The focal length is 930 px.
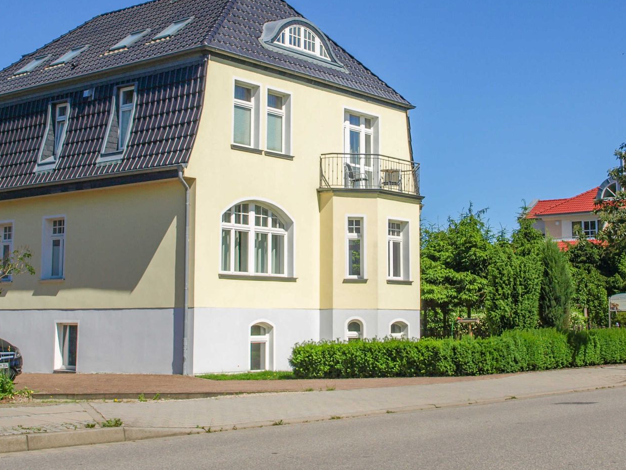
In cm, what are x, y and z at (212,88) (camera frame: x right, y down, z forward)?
(-255, -372, 2369)

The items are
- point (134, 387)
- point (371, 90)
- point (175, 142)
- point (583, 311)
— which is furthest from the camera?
point (583, 311)

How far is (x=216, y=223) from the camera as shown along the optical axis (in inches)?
941

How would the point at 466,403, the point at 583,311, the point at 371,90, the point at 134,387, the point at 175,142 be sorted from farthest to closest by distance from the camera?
1. the point at 583,311
2. the point at 371,90
3. the point at 175,142
4. the point at 134,387
5. the point at 466,403

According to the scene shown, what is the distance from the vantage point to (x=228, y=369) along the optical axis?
24030 mm

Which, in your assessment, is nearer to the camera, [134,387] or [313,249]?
[134,387]

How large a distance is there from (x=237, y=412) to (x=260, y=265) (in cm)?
1138

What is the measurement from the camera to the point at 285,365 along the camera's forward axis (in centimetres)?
2568

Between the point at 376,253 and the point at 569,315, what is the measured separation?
6998 mm

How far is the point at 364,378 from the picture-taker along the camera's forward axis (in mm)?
21240

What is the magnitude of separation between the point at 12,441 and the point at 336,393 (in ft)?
26.1

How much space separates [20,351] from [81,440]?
1678cm

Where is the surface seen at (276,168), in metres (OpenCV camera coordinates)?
(-0.99, -1.83, 25.68)

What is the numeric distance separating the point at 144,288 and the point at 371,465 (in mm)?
16013

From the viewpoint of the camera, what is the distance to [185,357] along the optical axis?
915 inches

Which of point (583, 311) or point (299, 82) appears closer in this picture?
point (299, 82)

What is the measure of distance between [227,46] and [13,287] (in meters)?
9.90

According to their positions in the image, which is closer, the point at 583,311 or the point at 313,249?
the point at 313,249

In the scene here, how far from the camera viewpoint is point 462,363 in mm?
21639

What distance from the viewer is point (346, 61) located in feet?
96.1

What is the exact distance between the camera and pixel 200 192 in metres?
23.5

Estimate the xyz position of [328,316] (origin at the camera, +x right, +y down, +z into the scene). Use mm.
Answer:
(458, 2302, 26485)

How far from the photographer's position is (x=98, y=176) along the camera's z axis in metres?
25.0
